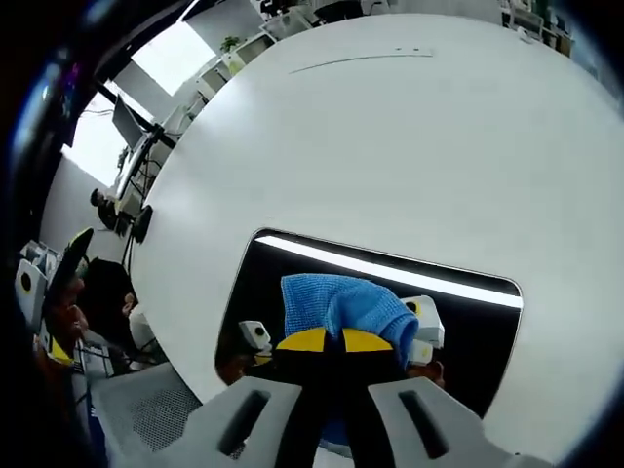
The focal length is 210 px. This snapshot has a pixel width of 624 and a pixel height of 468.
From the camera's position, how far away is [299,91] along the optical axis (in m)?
0.283

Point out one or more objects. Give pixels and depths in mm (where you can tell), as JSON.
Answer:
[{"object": "dark rectangular mirror", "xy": [467, 327]}, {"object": "blue cleaning cloth", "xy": [336, 304], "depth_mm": 111}, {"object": "mesh chair", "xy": [146, 414]}]

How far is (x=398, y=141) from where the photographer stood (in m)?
0.171

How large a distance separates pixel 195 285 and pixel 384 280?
22.0cm

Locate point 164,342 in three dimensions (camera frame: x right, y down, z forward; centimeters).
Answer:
(-24.3, 16.4, 21.5)

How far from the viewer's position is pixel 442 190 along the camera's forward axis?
13.9 centimetres

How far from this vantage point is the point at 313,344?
0.290 ft

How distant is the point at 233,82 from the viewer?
1.865ft

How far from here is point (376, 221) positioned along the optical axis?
0.153 metres

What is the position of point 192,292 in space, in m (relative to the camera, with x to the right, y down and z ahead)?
(-0.163, 0.071, 0.215)

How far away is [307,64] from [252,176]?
1.058 ft

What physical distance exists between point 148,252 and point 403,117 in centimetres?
52.3

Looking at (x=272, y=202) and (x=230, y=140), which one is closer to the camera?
(x=272, y=202)

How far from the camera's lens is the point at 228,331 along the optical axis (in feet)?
0.561

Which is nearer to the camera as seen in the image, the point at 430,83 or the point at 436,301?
the point at 436,301

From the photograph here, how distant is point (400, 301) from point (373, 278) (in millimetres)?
33

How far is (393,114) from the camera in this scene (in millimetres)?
186

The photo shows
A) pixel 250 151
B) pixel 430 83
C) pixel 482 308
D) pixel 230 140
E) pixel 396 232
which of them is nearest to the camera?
pixel 482 308
